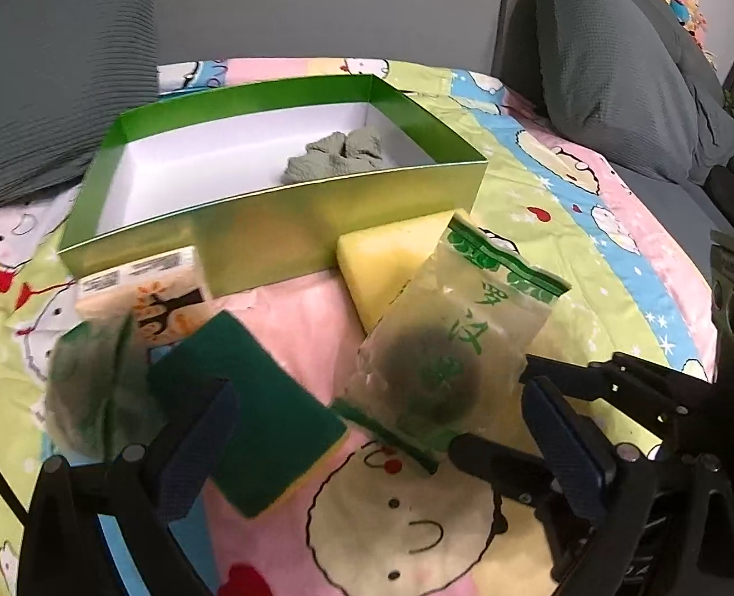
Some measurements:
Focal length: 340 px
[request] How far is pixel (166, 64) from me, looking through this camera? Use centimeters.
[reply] 35.8 centimeters
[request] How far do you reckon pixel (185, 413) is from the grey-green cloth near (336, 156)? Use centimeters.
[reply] 22.5 centimeters
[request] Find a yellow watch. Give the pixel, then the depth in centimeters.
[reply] no yellow watch visible
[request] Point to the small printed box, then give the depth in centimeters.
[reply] (156, 293), 14.4 centimeters
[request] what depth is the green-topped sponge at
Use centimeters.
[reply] 14.0 centimeters
